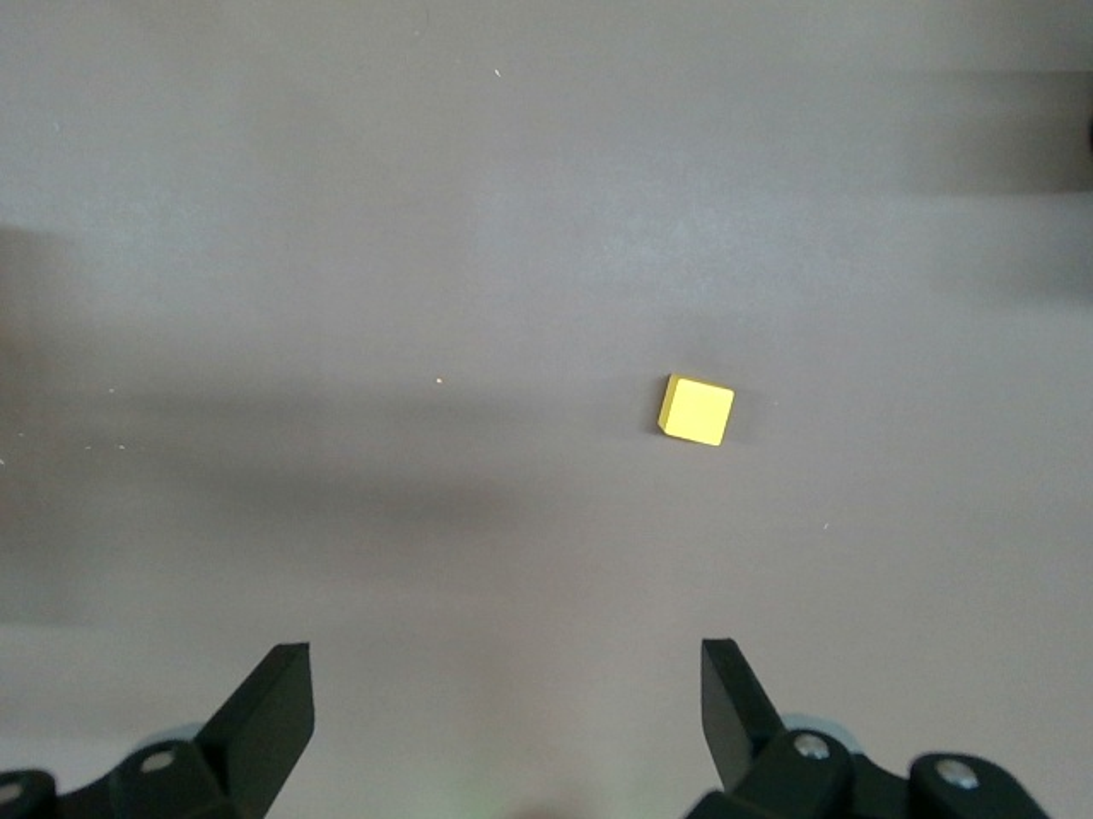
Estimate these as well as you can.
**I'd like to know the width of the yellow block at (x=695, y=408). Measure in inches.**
around 2.2 inches

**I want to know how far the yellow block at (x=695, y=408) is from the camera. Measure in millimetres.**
around 561 millimetres

